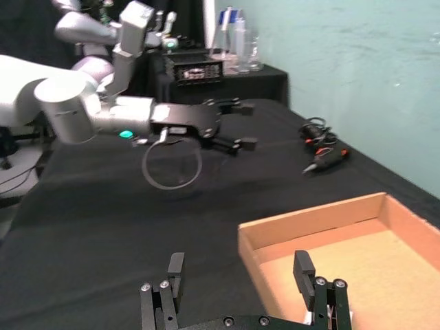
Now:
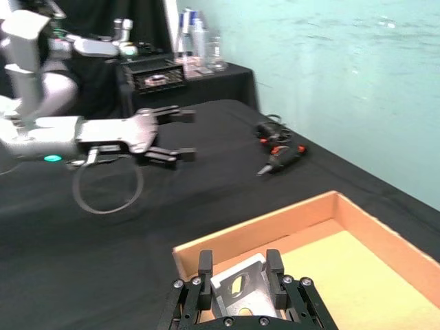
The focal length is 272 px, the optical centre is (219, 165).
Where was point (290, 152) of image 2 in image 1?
[334, 154]
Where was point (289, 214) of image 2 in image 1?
[340, 208]
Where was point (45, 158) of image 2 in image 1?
[120, 133]
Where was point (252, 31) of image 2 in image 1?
[293, 35]
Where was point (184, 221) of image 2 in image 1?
[236, 205]
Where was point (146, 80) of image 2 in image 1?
[185, 73]
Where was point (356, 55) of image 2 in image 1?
[400, 68]
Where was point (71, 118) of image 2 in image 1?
[146, 99]
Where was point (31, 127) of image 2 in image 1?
[112, 104]
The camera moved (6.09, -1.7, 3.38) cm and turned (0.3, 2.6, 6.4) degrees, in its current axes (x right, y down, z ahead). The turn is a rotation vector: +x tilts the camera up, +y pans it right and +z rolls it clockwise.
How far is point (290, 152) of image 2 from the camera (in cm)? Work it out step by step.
Same point in image 1: (334, 154)
Lens distortion: small
Corrected for the turn = (334, 154) rotated by (-0.3, -2.6, -6.4) degrees = (318, 144)
Shift in x = 318 - 290 = 28 px
Pixels from centre = 318 - 219 = 99 px
Depth = (focal length × move right - pixels from centre × move ahead) / shift = (272 × 6.09 - 99 × 3.38) / 28 = (1656.48 - 334.62) / 28 = 1321.86 / 28 = 47.2 cm
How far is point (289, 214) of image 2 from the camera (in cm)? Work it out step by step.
Same point in image 1: (340, 208)
Lens distortion: small
Corrected for the turn = (340, 208) rotated by (-0.3, -2.6, -6.4) degrees = (330, 196)
Shift in x = 330 - 289 = 41 px
Pixels from centre = 330 - 219 = 111 px
Depth = (focal length × move right - pixels from centre × move ahead) / shift = (272 × 6.09 - 111 × 3.38) / 41 = (1656.48 - 375.18) / 41 = 1281.3 / 41 = 31.3 cm
